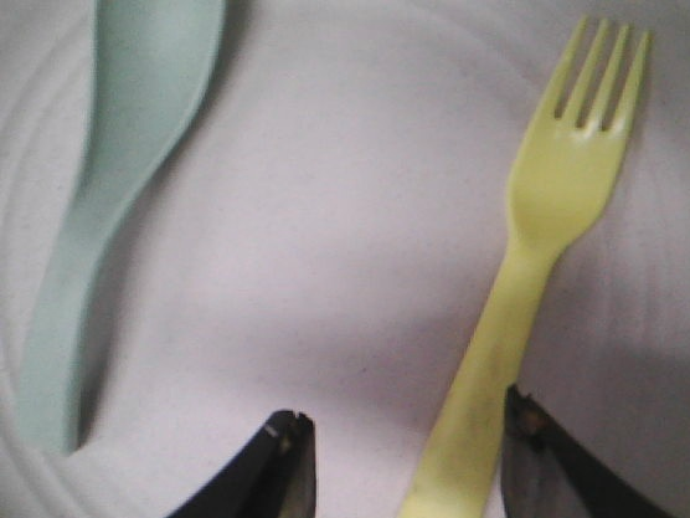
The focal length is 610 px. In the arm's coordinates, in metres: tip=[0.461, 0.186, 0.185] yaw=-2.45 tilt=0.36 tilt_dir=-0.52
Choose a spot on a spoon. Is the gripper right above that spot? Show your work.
Spoon: pixel (101, 236)
Going straight down, the gripper lands at: (432, 390)
Offset right in the image ≈ -0.088 m
Offset up in the image ≈ 0.046 m
Image right, in the arm's axes = (cos(yaw), sin(yaw)) = (cos(-2.45), sin(-2.45)) = (-0.770, -0.638)
Image up, in the arm's axes = (-sin(yaw), cos(yaw)) = (0.638, -0.770)
Move = offset right * image right + offset up * image up = -0.088 * (-0.770, -0.638) + 0.046 * (0.638, -0.770) = (0.097, 0.021) m
Goal = tip + move = (0.461, 0.186) + (0.097, 0.021) = (0.558, 0.207) m
Length of the move = sqrt(0.097^2 + 0.021^2) = 0.099 m
Lined up (within 0.02 m)? 0.099 >= 0.02, so no
